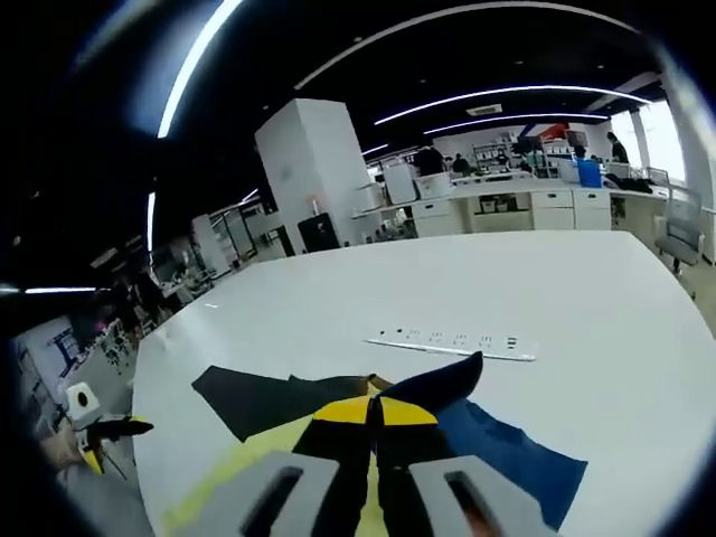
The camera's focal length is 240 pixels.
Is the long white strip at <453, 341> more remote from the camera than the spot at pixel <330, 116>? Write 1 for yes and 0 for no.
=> 0
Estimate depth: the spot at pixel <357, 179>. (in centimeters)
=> Depth: 291.7 cm.
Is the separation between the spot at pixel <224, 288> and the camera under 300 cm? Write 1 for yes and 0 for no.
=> 1
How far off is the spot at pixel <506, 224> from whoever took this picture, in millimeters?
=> The camera is 3524 mm from the spot at pixel <506, 224>.
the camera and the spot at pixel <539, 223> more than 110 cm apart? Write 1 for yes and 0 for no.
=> 1
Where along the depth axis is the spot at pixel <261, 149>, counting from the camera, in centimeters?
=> About 266.2 cm from the camera.
